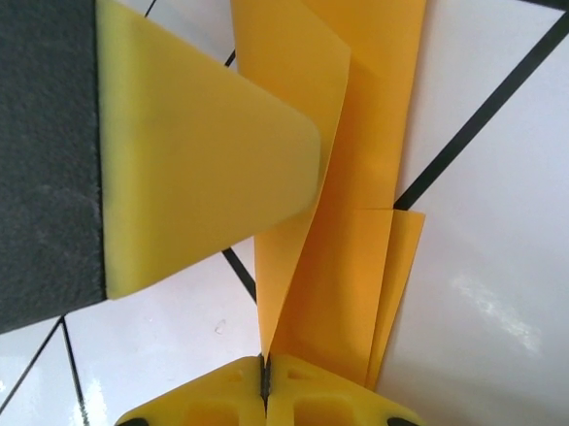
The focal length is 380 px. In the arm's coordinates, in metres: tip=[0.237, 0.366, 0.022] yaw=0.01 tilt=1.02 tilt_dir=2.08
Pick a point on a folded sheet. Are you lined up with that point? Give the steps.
Folded sheet: pixel (336, 262)
Going straight down, the gripper lands at: (266, 378)
Gap right in the picture ~ 0.018 m
Gap up in the picture ~ 0.027 m
Picture right, in the arm's axes = (cos(yaw), sin(yaw)) = (cos(0.01), sin(0.01)) = (1.000, 0.010)
Picture up, in the arm's axes = (-sin(yaw), cos(yaw)) = (-0.010, 1.000)
Move = gap right * picture right + gap up * picture up = 0.018 * (1.000, 0.010) + 0.027 * (-0.010, 1.000) = (0.018, 0.027) m
Target = tip + move = (0.237, 0.366) + (0.018, 0.027) = (0.255, 0.393) m
Length of the move = sqrt(0.018**2 + 0.027**2) = 0.032 m
Lined up (within 0.02 m)? 0.032 >= 0.02, so no
